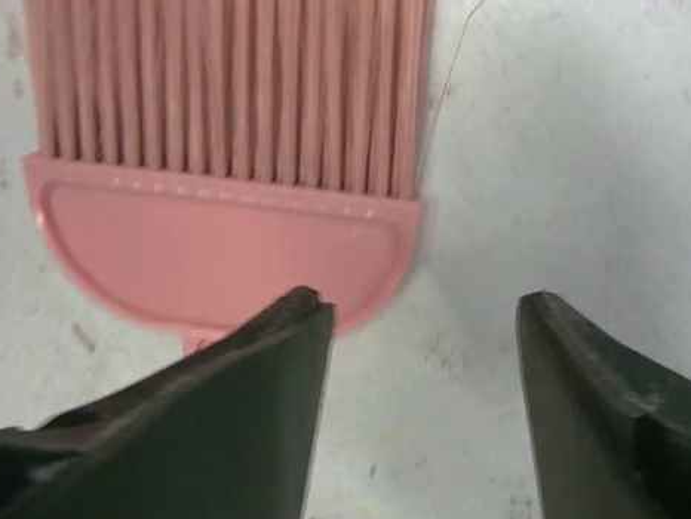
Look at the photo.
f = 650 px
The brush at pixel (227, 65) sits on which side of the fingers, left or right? Left.
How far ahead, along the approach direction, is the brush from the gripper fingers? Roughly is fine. 73 mm.
